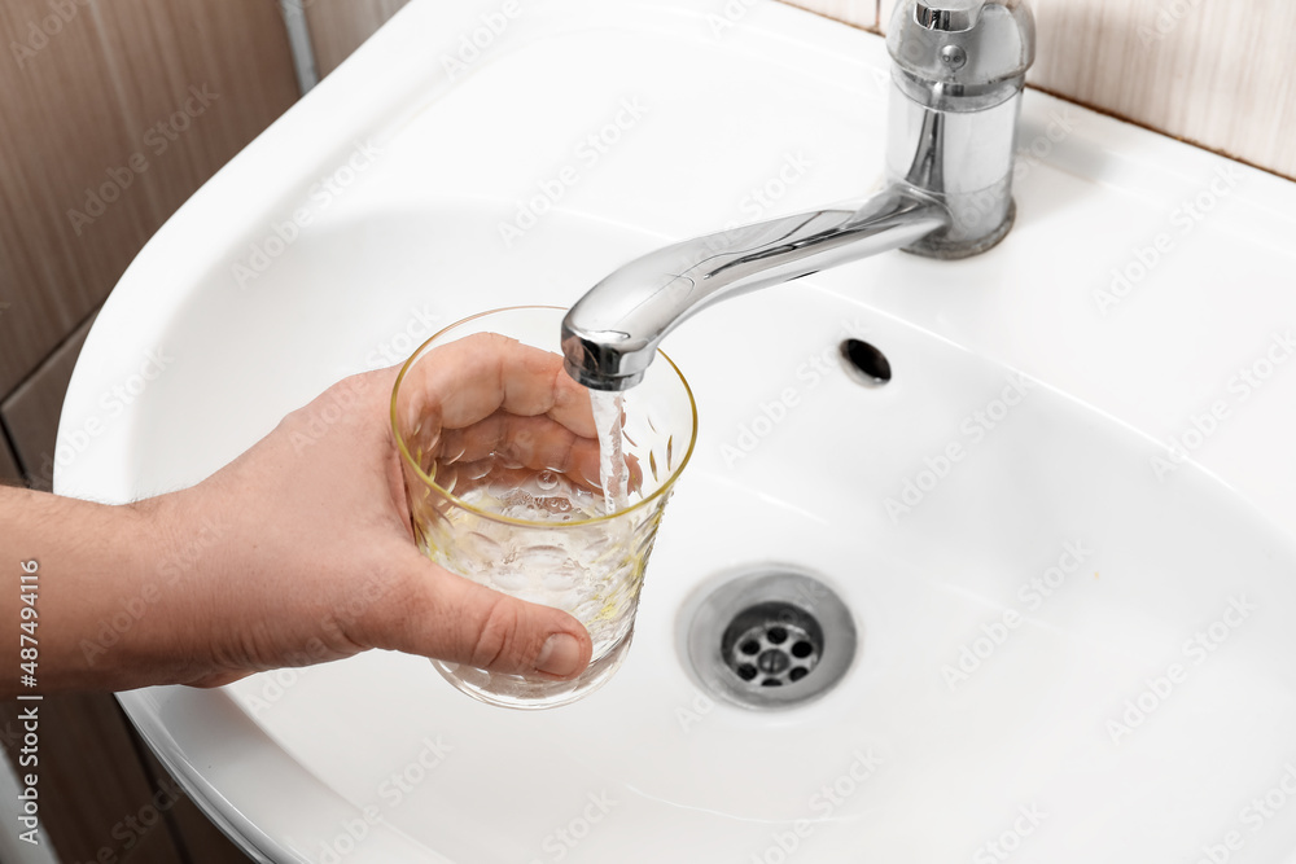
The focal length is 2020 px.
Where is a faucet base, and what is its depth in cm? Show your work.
Position in the image: (963, 246)
Opposite edges: (901, 250), (1015, 220)
Span in pixels = sqrt((1015 - 901)**2 + (250 - 220)**2) = 118 px
True span ~ 4.0 cm
Depth = focal length * true span / span in pixels = 2020 * 4.0 / 118 = 68.5 cm
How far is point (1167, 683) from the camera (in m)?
0.65
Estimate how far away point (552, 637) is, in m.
0.56
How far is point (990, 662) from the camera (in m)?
0.68
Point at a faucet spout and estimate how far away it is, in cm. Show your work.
Position in the image: (726, 272)
Opposite edges: (563, 346), (932, 198)
Span in pixels = sqrt((932 - 563)**2 + (346 - 198)**2) = 398 px
True span ~ 11.5 cm
Depth = focal length * true span / span in pixels = 2020 * 11.5 / 398 = 58.4 cm
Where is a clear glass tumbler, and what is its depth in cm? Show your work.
Position in the image: (535, 481)
Opposite edges: (489, 314), (598, 687)
Span in pixels = sqrt((598 - 489)**2 + (687 - 314)**2) = 389 px
True span ~ 11.7 cm
Depth = focal length * true span / span in pixels = 2020 * 11.7 / 389 = 60.8 cm
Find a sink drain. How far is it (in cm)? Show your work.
Position in the image: (769, 639)
Opposite edges: (682, 640), (856, 636)
Span in pixels = sqrt((856 - 682)**2 + (640 - 636)**2) = 174 px
True span ~ 6.1 cm
Depth = focal length * true span / span in pixels = 2020 * 6.1 / 174 = 70.8 cm
